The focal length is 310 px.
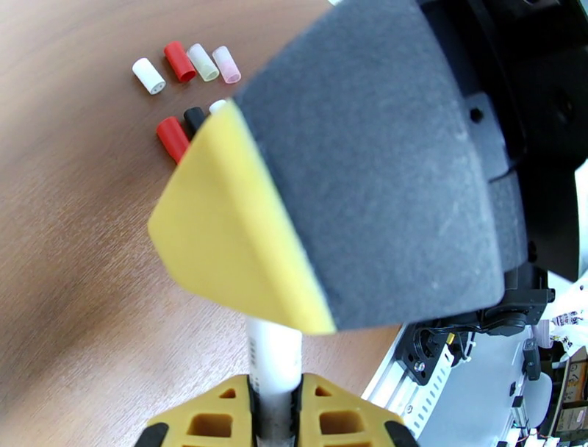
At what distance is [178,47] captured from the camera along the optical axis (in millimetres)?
216

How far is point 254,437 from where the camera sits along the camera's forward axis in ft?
0.227

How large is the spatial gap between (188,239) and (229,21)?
318 millimetres

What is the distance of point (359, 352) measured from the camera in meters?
0.255

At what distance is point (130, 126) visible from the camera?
0.199 meters

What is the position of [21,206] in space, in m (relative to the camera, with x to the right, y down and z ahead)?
(-0.172, -0.017, 0.148)

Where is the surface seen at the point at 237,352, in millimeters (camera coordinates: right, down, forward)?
(-29, 83, 204)

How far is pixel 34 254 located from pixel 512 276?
38.3 cm

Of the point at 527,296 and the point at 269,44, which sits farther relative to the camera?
the point at 269,44

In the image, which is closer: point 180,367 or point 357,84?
point 357,84

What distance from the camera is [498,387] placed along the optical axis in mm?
399

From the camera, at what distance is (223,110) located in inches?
1.40

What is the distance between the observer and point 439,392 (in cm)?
30.3

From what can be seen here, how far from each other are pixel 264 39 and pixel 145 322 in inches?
11.65

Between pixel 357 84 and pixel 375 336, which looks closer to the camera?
pixel 357 84

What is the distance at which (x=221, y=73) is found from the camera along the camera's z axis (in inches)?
9.63

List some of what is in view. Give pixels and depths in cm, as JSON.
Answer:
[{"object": "white barrel", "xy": [273, 353], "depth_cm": 7.2}]

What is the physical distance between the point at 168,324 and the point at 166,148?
121 mm
